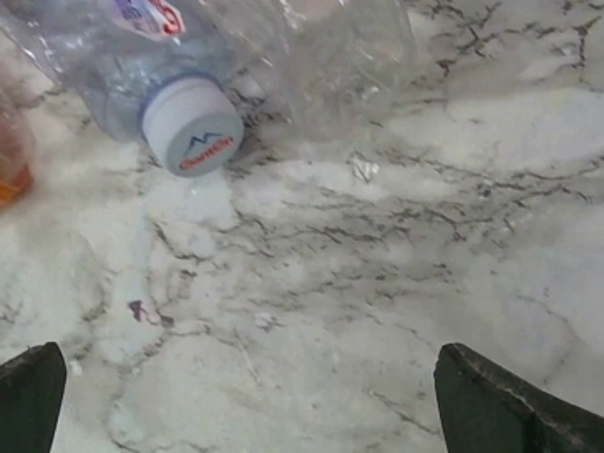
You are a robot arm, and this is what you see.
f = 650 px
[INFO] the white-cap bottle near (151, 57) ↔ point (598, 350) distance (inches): 7.4
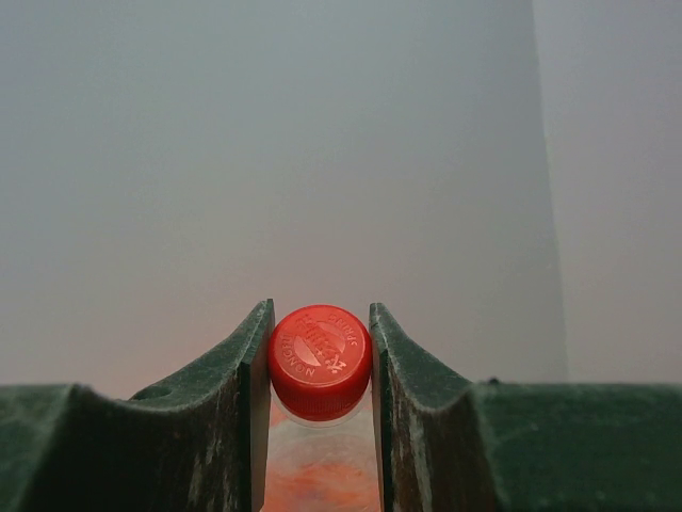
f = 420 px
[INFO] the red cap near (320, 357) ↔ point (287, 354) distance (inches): 0.4
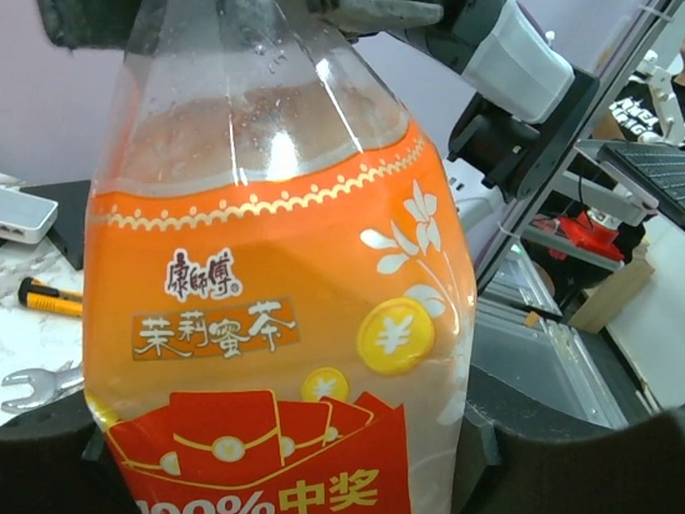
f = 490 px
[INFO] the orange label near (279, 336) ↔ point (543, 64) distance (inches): 14.8
